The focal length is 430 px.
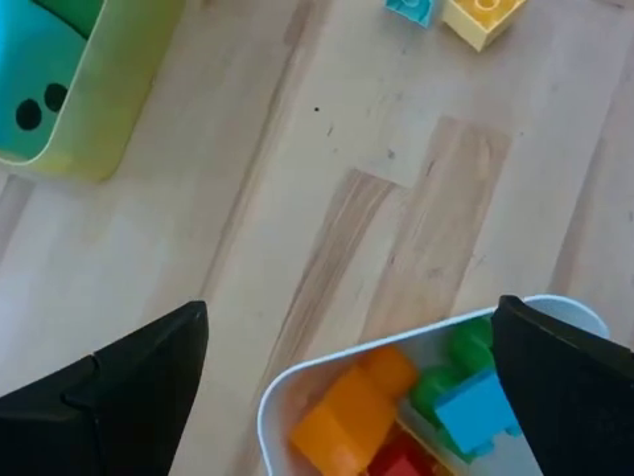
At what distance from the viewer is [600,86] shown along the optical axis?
246mm

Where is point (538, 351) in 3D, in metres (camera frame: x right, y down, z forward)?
(0.044, 0.022, 0.085)

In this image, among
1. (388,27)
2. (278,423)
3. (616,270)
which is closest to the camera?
(278,423)

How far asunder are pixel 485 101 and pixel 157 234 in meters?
0.22

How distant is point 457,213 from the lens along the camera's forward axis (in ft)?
0.81

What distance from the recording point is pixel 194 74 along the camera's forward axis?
28.2cm

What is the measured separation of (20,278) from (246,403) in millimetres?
176

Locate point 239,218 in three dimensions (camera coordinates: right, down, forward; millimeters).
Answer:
(-48, -12, 265)

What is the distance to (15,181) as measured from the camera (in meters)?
0.29

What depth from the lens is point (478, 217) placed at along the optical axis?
24.6 centimetres

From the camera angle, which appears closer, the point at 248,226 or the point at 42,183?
the point at 248,226

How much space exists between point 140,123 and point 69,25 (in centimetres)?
6.8

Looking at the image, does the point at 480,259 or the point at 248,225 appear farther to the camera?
the point at 248,225

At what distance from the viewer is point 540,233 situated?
9.47 inches

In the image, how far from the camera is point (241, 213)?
0.27m

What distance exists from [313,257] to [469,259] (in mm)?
89

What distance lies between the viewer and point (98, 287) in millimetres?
273

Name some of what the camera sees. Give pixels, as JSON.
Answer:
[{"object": "small white plastic tray", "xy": [278, 398]}]
